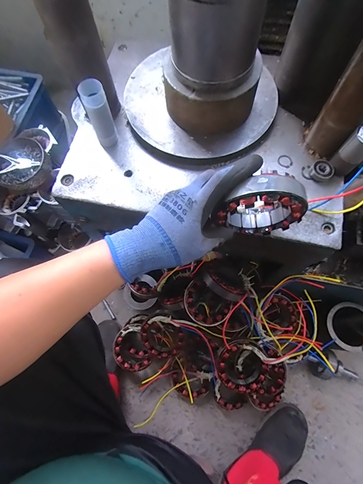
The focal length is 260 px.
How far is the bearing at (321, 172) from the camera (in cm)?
41.8
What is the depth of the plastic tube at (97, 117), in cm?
41.5
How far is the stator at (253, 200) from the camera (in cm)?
33.8
